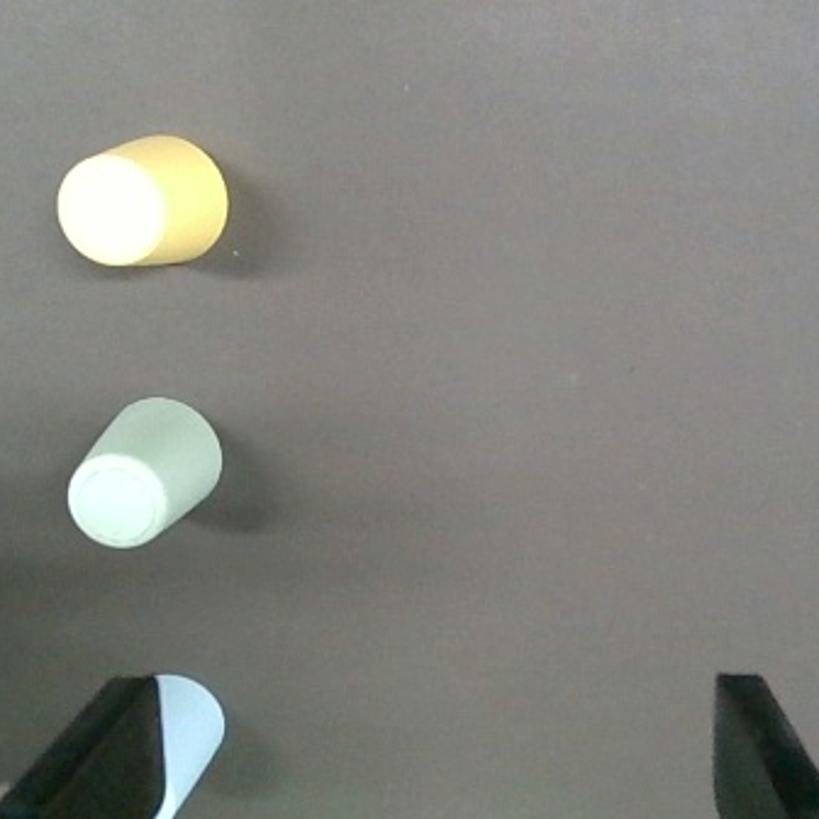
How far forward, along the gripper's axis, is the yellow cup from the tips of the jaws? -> ~13.2 in
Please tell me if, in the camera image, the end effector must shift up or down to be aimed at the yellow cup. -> up
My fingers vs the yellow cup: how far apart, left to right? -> left by 6.3 in
